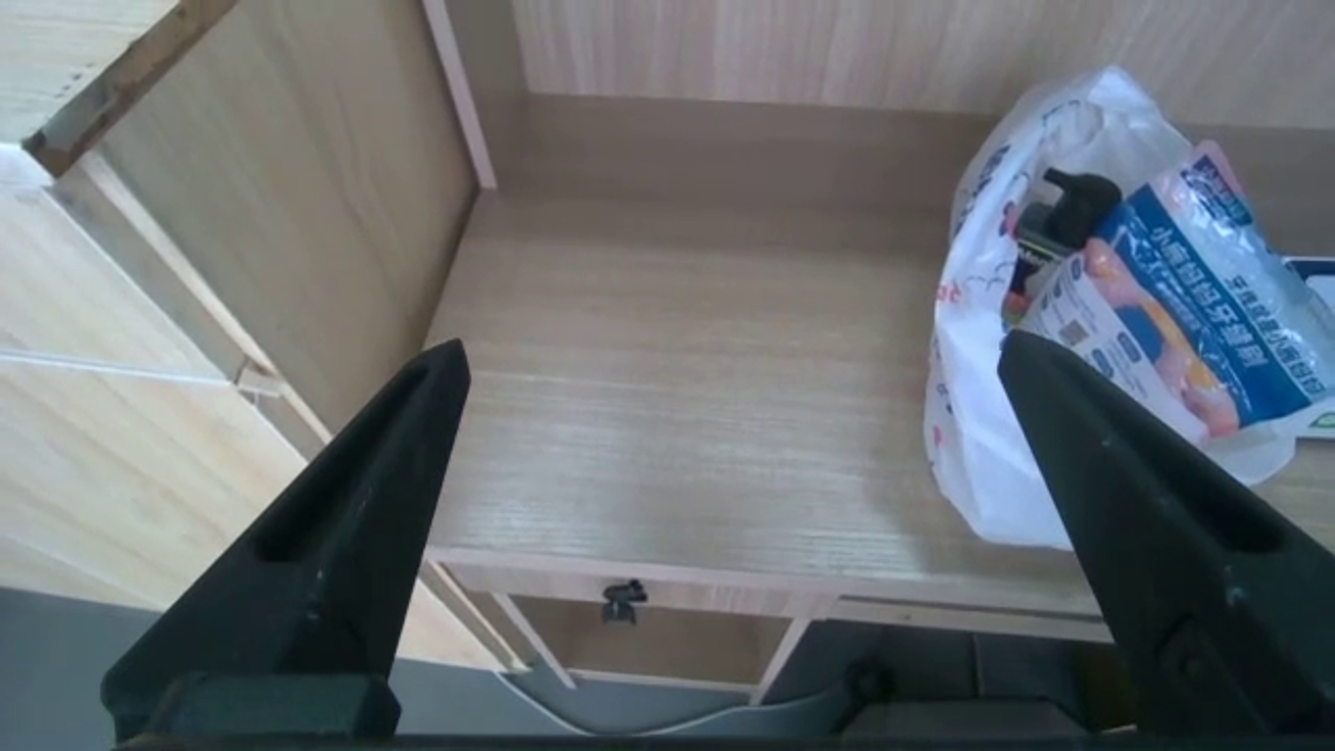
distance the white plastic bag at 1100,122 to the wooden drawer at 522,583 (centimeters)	56.4
